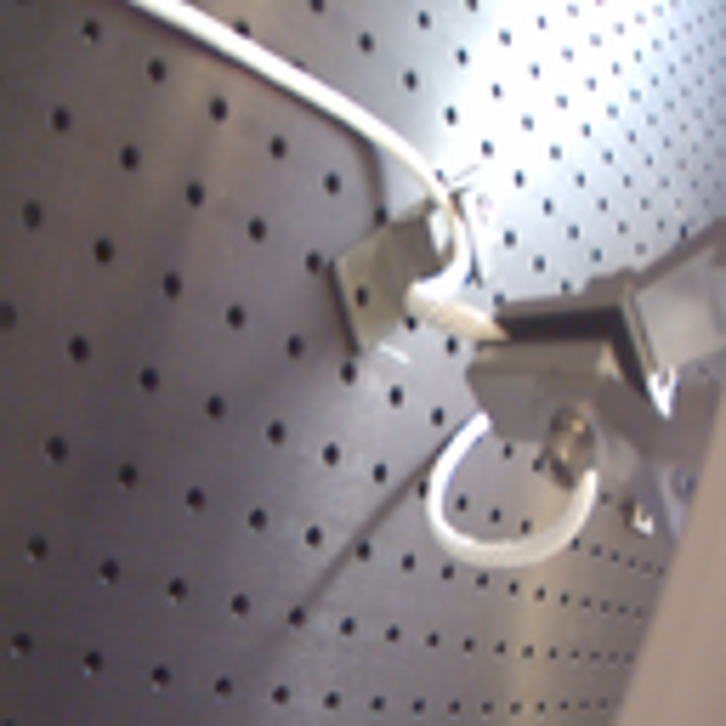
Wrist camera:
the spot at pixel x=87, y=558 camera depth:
0.18 metres
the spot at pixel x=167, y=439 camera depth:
0.19 metres
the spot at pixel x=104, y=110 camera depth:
0.17 metres
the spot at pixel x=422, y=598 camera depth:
0.26 metres
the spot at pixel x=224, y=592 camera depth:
0.20 metres
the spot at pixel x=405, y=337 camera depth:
0.25 metres
